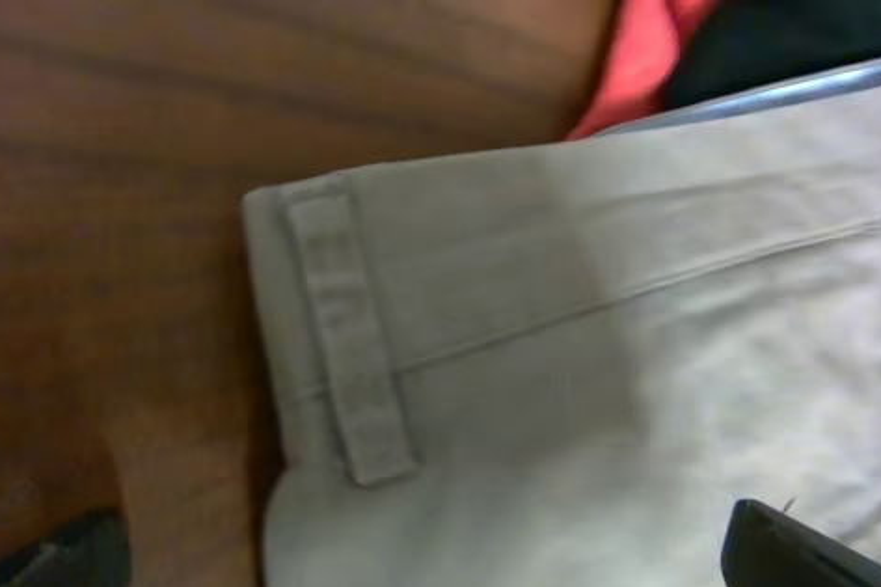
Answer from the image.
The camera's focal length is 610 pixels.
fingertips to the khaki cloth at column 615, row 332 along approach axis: 1.7 in
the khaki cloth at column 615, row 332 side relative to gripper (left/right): right
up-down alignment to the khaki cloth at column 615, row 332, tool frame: 0.7 in up
